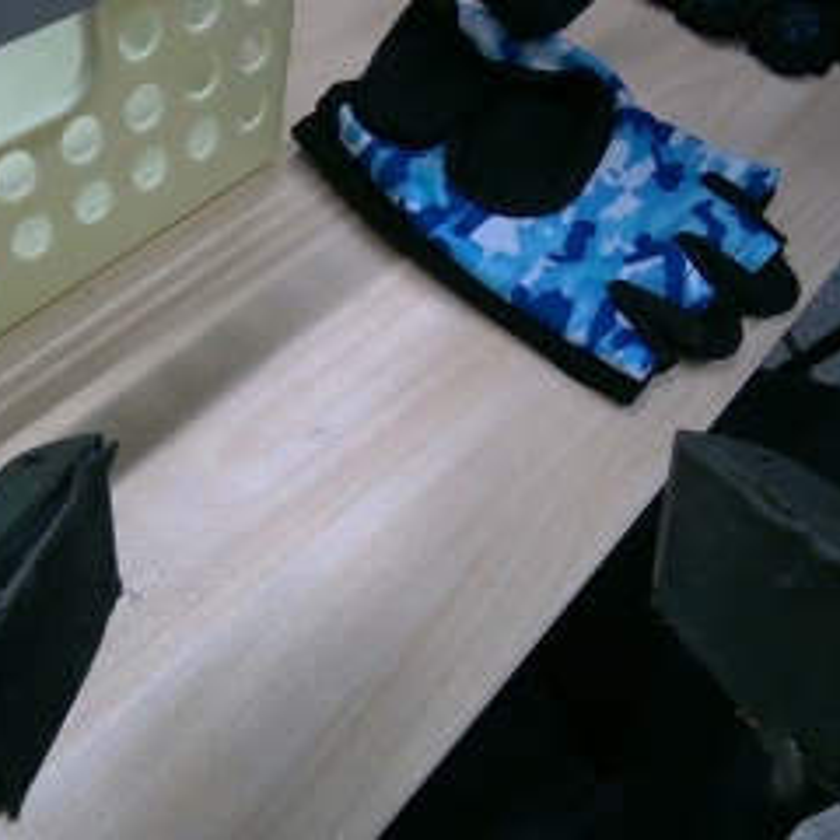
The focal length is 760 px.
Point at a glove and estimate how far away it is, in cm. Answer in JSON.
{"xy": [579, 218], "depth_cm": 18.2}
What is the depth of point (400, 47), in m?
0.197
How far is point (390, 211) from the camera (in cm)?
18.6
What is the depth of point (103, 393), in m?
0.157
